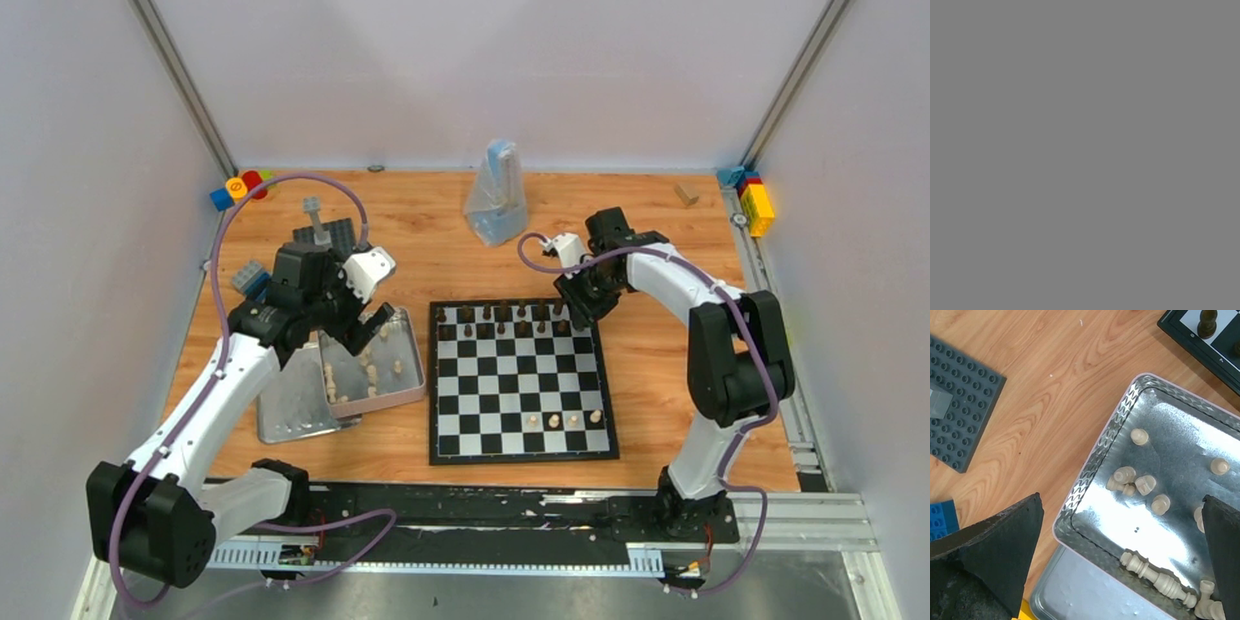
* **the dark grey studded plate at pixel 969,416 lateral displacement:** 0.18 m to the left.
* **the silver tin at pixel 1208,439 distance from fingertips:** 0.15 m.
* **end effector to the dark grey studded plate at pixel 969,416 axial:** 0.17 m.
